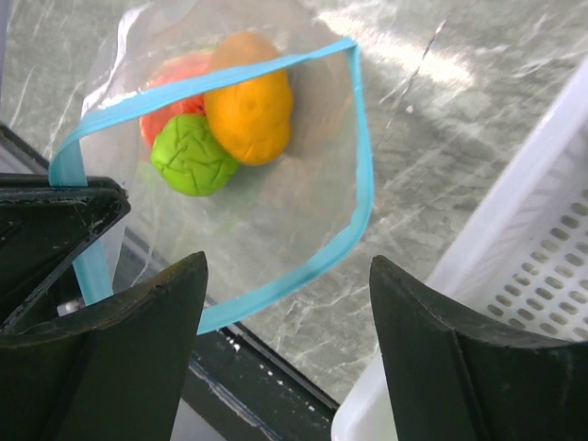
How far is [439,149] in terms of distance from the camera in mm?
260

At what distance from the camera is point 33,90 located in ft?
1.564

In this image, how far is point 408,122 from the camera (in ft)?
0.874

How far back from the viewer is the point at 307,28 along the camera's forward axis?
11.35 inches

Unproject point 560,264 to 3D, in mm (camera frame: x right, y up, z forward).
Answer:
(171, -28, 234)

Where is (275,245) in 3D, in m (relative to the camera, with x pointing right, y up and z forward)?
(-0.017, -0.023, 0.343)

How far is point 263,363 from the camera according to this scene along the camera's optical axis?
37.7 cm

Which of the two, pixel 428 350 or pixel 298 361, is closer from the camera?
pixel 428 350

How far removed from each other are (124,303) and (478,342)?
0.081 m

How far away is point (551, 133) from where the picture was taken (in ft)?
0.468

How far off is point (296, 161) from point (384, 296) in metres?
0.209

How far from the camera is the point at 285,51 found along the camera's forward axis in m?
0.301

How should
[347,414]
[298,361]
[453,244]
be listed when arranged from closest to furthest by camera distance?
[453,244] < [347,414] < [298,361]

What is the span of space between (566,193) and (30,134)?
60.1 centimetres

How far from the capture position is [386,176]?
0.282 metres

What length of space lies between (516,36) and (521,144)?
0.219 ft

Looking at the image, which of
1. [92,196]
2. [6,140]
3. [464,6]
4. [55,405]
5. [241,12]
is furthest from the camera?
[6,140]

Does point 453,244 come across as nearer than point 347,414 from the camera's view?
Yes

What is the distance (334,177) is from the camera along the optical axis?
302mm

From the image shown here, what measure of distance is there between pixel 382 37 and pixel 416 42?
0.025m

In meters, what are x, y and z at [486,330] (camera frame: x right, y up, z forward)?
(0.039, -0.022, 0.075)

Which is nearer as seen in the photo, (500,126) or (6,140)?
(500,126)

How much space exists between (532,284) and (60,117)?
0.528 meters
